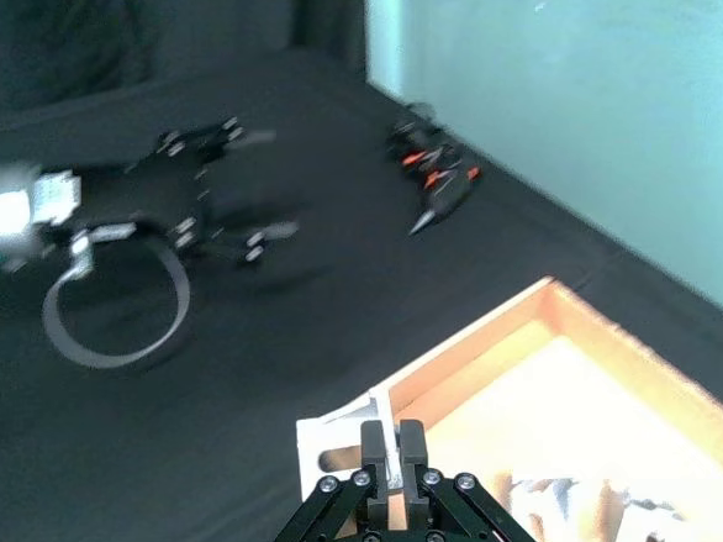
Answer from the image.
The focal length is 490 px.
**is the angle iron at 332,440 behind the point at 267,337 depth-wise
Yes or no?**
no

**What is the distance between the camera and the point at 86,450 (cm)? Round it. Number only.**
30

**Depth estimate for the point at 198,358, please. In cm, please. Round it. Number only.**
35

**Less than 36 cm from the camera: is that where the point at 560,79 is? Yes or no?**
no

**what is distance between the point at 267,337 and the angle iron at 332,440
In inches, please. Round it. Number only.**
8

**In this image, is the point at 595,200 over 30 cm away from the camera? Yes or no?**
yes

